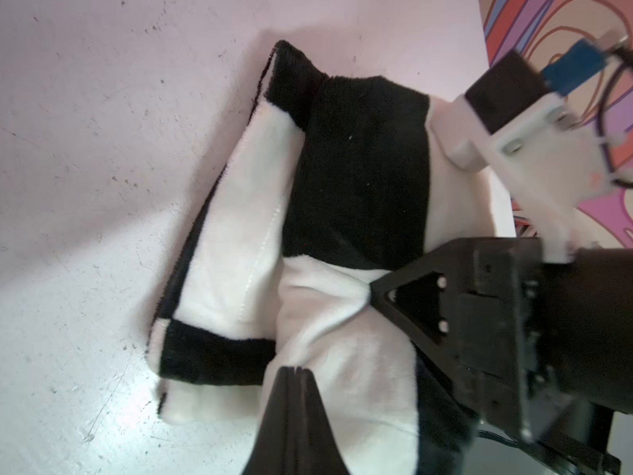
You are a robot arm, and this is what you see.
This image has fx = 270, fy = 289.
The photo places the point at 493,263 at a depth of 11.8 cm.
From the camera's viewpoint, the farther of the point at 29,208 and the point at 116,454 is the point at 116,454.
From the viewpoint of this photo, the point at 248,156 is 17.4 cm away.
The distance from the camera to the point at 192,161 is 17.0 cm.
